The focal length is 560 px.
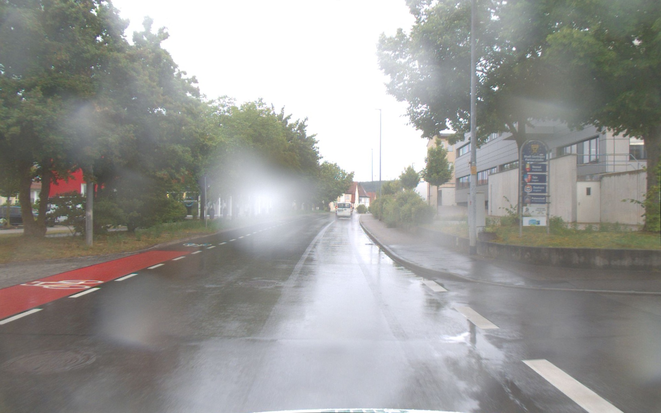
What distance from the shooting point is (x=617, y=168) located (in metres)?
31.9

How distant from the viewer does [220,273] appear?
12049 millimetres

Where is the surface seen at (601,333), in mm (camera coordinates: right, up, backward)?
(3214, -1500, -6713)

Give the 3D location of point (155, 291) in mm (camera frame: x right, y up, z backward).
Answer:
(-7391, -3454, -22731)

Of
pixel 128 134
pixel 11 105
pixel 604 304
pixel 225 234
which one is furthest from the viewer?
pixel 225 234

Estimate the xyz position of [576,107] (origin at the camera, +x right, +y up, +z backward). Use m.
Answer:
(6.18, 2.34, -14.28)

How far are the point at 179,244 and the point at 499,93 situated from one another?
1199cm

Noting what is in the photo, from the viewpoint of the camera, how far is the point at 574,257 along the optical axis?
38.1 feet

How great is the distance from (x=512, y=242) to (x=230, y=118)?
2030cm

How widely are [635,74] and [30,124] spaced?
14.4 meters

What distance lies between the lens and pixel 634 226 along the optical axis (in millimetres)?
15245

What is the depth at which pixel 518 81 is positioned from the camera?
16.5 metres

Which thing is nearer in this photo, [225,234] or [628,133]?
[628,133]

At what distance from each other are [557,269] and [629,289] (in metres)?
2.33

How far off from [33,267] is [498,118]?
44.7 feet

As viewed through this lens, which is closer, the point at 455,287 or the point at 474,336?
the point at 455,287

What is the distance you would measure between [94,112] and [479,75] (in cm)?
1160

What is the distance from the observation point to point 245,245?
42.4 metres

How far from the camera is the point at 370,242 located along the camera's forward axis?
78.1 ft

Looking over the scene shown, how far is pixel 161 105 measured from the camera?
1746 cm

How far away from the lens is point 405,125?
19.1 meters

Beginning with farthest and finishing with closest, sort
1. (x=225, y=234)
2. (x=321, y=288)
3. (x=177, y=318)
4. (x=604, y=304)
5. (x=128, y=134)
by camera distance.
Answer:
(x=225, y=234) > (x=128, y=134) > (x=321, y=288) > (x=604, y=304) > (x=177, y=318)

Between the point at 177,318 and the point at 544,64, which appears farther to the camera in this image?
the point at 544,64
